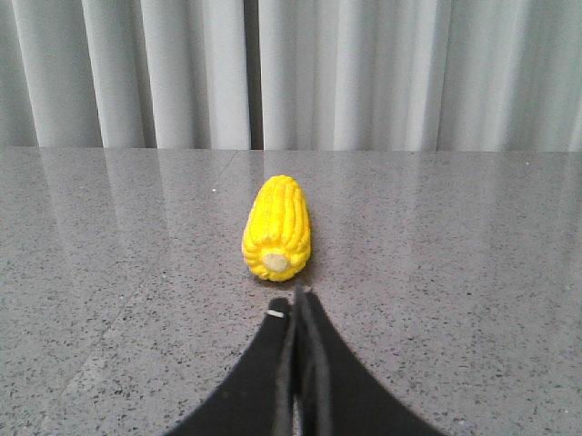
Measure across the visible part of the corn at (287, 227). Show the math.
Physical span ≈ 5.0 cm
Endpoints: (245, 227), (311, 227)
Apparent span = 311 - 245 = 66 px
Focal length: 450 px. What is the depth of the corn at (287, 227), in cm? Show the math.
Depth = focal length × physical span / apparent span = 450 × 5.0 / 66 = 34.1 cm
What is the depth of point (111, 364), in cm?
25.0
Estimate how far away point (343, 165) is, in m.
0.633
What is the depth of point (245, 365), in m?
0.081
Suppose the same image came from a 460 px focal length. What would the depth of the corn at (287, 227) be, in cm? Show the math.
Depth = focal length × physical span / apparent span = 460 × 5.0 / 66 = 34.8 cm
